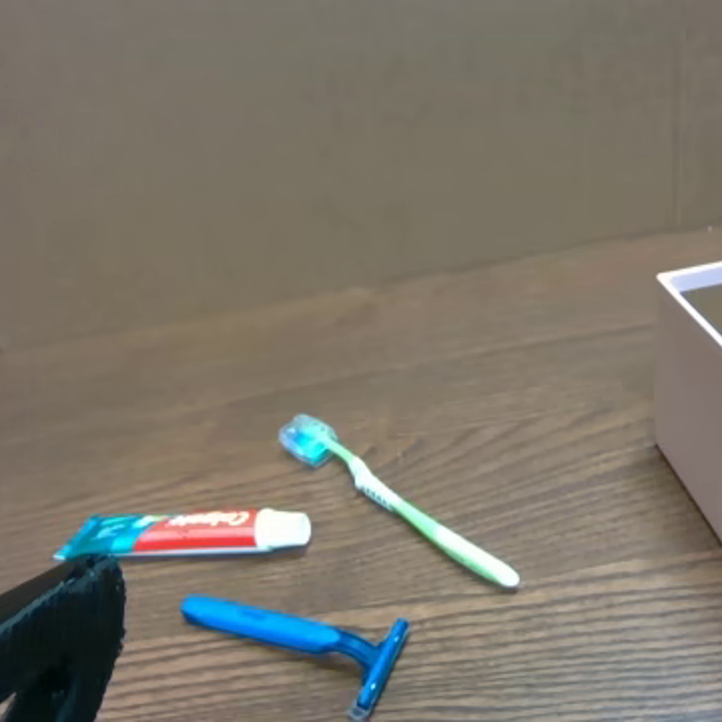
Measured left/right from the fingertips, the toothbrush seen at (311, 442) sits 7.4 cm to the left.
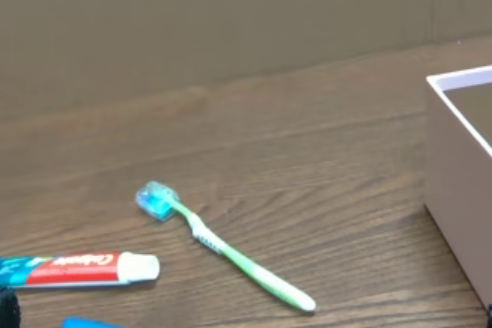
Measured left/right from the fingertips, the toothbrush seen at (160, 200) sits 7.4 cm to the left.
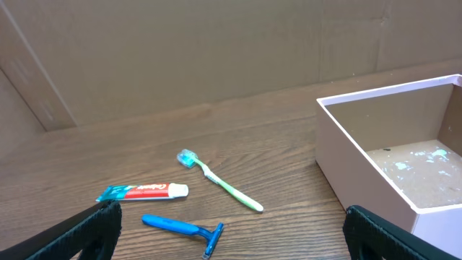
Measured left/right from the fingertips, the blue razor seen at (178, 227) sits 6.3 cm to the left.
